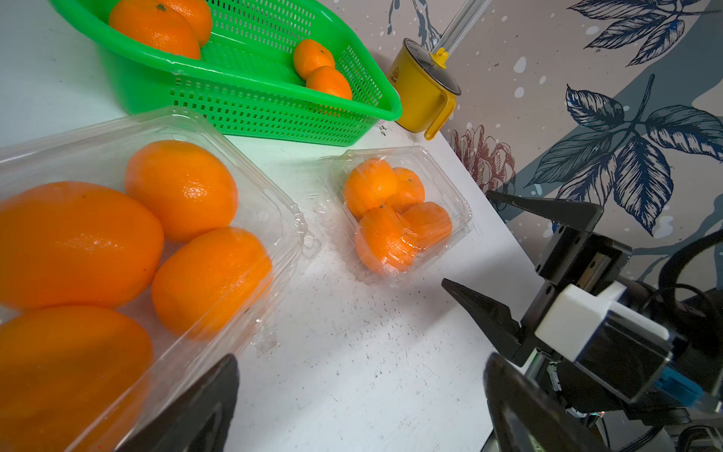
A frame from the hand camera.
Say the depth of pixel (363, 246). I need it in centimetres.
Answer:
28.5 centimetres.
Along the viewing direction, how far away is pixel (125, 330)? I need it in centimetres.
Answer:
13.7 centimetres.
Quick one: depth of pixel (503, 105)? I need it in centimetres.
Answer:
67.8 centimetres.
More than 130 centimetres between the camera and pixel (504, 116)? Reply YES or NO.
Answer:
NO.
